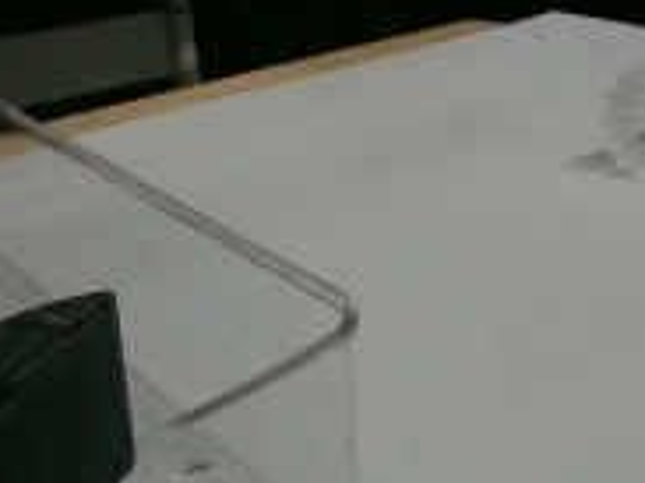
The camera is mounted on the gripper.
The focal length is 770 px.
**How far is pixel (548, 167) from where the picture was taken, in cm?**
Somewhere near 39.5 centimetres.

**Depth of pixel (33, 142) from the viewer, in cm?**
It's roughly 24.8 centimetres from the lens.

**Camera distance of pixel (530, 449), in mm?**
Maybe 215 millimetres.

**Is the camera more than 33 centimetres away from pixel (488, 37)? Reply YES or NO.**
YES

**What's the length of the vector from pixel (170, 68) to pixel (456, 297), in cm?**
Approximately 150.3 centimetres.

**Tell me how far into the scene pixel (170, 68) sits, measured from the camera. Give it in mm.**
Close to 1697 millimetres.

